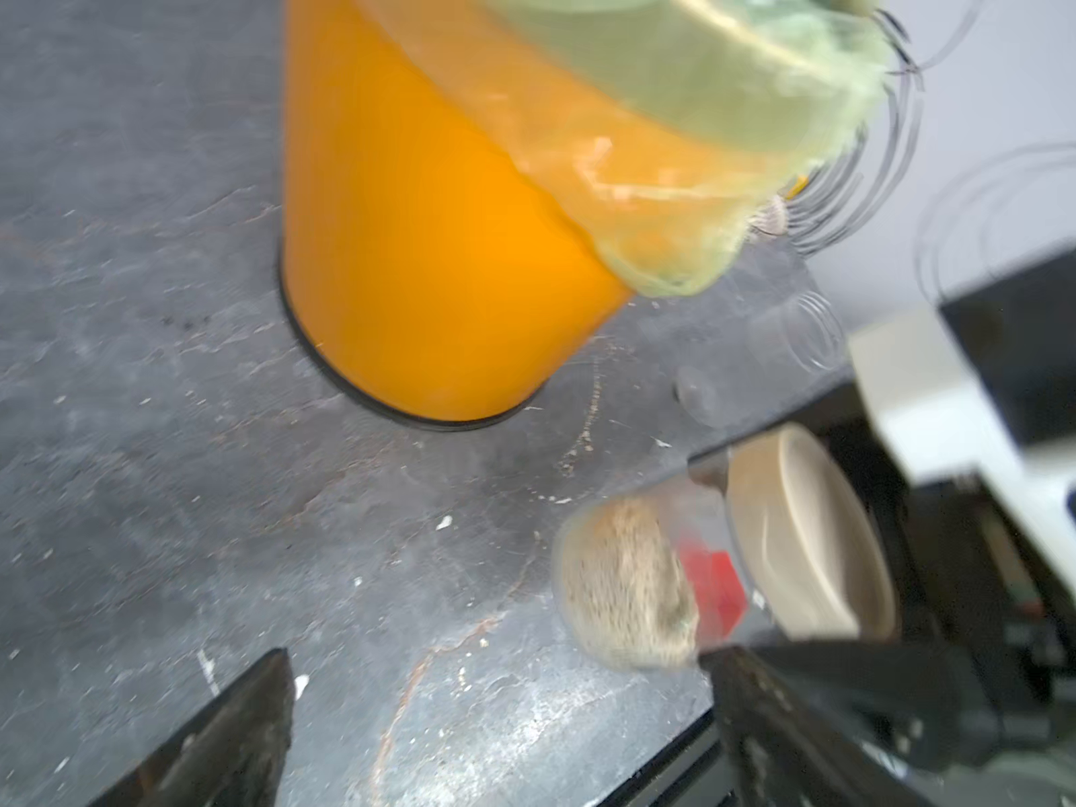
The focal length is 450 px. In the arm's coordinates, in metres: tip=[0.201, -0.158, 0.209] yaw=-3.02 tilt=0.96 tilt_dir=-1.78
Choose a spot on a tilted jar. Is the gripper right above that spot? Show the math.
Tilted jar: at (631, 595)
Spot straight below the gripper: (358, 638)
Offset right in the image ≈ 0.095 m
Offset up in the image ≈ 0.018 m
Image right, in the arm's axes = (cos(yaw), sin(yaw)) = (cos(-3.02), sin(-3.02)) = (-0.993, -0.121)
Image up, in the arm's axes = (-sin(yaw), cos(yaw)) = (0.121, -0.993)
Move = offset right × image right + offset up × image up = 0.095 × (-0.993, -0.121) + 0.018 × (0.121, -0.993) = (-0.092, -0.029) m
Target = tip + move = (0.201, -0.158) + (-0.092, -0.029) = (0.109, -0.187) m
Distance to move = √((-0.092)² + (-0.029)²) = 0.096 m
Lined up (within 0.02 m)? 0.096 ≥ 0.02, so no
